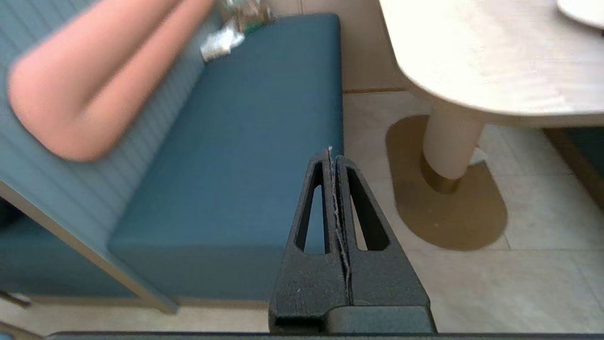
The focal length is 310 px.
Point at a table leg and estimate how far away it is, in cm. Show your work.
Pixel: (454, 130)
Edges: (424, 142), (470, 160)
Span in the image = sqrt((470 - 424)^2 + (160 - 142)^2) = 49 px
True span ≈ 17.3 cm
Depth = focal length * true span / span in the image = 310 * 17.3 / 49 = 109.4 cm
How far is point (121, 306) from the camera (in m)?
1.029
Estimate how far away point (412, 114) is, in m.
1.537
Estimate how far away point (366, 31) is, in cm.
146.4
